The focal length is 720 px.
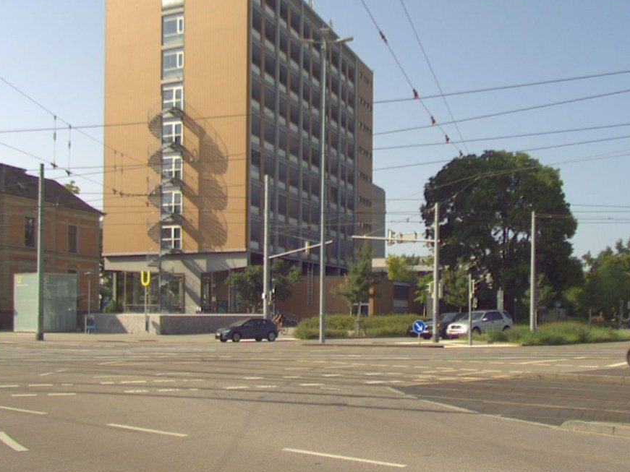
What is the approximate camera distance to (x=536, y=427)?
9989 millimetres

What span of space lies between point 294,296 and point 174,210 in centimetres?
1519

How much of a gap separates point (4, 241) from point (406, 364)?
4500 centimetres

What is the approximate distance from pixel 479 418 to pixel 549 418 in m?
1.03

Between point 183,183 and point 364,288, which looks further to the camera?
point 183,183

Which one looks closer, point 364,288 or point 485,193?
point 364,288

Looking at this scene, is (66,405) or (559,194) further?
(559,194)

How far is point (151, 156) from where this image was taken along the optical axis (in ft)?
243

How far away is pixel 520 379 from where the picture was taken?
17.8 metres

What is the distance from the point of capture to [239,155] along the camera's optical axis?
73.8m

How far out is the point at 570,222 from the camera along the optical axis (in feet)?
266

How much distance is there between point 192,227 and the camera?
75.0m

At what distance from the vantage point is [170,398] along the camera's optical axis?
1304 centimetres

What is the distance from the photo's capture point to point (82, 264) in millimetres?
67355

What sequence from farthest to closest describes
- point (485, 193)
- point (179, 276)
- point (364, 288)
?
point (485, 193)
point (179, 276)
point (364, 288)

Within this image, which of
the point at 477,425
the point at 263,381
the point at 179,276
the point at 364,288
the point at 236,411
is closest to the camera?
the point at 477,425

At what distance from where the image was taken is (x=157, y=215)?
7675cm

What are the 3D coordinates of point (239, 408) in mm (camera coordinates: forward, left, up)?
(11506, 1227, -2723)

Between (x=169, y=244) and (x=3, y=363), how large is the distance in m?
51.8

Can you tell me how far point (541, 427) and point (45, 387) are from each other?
9983 millimetres

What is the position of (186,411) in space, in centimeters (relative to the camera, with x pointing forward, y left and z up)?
(1108, 202, -268)

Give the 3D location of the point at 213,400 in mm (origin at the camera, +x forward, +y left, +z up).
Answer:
(12953, 1874, -2925)

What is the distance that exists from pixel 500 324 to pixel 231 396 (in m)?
33.7
